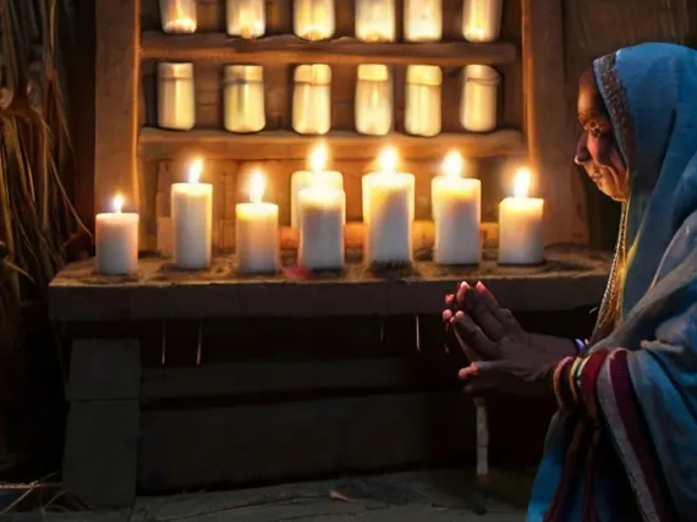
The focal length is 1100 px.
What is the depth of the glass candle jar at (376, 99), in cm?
334.6
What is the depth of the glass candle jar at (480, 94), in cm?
340.2
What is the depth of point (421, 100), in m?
3.363
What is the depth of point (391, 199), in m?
2.984
